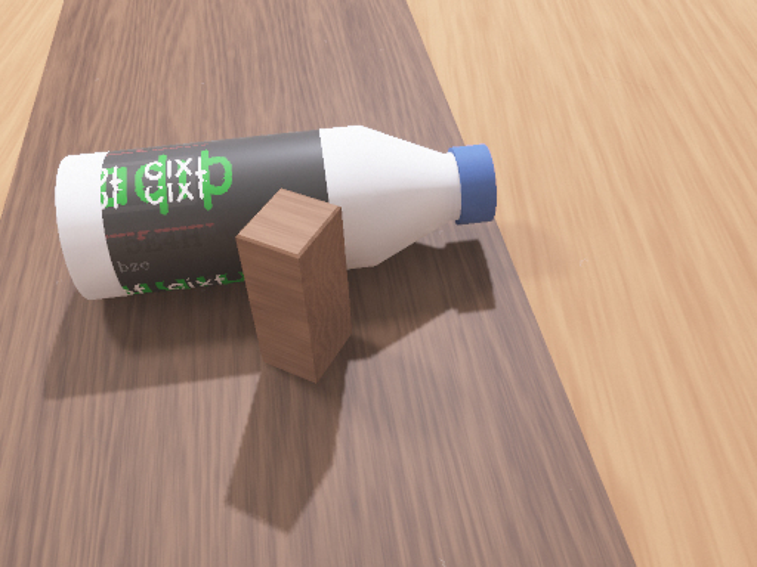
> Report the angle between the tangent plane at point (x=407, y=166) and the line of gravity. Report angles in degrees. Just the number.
57
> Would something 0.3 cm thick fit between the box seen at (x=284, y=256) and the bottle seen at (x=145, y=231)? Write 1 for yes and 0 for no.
1
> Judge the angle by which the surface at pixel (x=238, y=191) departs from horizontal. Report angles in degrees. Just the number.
36
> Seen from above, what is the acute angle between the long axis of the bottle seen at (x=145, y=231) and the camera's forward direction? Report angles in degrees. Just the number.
84
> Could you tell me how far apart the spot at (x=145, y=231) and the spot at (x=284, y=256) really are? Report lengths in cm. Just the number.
6.5
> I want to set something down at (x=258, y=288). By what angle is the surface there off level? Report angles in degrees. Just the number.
90
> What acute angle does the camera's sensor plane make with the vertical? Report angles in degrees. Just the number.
46
